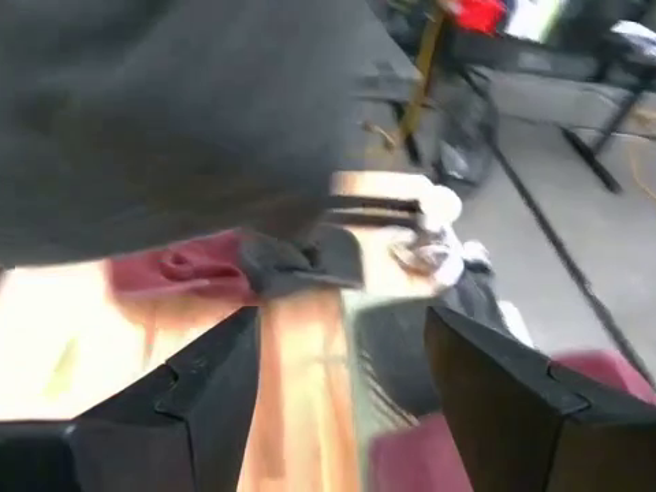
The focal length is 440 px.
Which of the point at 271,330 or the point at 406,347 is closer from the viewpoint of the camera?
the point at 406,347

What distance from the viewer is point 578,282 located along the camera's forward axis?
2.264 metres

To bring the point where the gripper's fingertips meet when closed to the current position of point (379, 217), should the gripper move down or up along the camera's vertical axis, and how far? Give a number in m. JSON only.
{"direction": "up", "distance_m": 0.074}

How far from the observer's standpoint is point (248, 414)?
0.092 metres

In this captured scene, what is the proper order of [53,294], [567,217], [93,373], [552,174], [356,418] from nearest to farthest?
1. [356,418]
2. [93,373]
3. [53,294]
4. [567,217]
5. [552,174]

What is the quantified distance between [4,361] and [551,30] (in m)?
2.718

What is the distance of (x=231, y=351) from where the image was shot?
7.7cm

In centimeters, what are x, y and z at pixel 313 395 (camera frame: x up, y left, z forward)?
(-20.4, 2.0, 60.4)

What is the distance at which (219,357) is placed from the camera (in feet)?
0.247

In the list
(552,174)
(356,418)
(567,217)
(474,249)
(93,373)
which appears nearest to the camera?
(356,418)

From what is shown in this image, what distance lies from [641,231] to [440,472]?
9.792 feet

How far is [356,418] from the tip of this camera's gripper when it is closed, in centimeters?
36.3

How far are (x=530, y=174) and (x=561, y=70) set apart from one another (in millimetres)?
1597

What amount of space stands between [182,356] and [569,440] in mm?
59

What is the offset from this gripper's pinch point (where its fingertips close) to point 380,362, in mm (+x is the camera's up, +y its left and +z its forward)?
(-96, -46, 327)

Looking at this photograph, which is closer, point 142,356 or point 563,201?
point 142,356

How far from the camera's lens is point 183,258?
0.697 metres

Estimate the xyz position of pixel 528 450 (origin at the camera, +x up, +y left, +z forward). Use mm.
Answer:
(-31, -30, 67)

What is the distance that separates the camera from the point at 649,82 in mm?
2856

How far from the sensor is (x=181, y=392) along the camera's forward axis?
0.063 meters

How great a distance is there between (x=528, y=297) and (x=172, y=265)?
1.871 m

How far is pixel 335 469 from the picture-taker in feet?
1.780

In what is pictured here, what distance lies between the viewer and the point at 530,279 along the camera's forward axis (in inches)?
86.87

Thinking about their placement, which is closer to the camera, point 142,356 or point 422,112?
point 142,356

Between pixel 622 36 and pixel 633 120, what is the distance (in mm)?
1481

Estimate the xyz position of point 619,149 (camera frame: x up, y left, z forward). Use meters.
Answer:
(0.730, -2.203, 3.435)

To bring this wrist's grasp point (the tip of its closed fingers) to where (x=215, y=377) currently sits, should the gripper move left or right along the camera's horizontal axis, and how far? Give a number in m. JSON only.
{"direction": "left", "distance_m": 0.023}
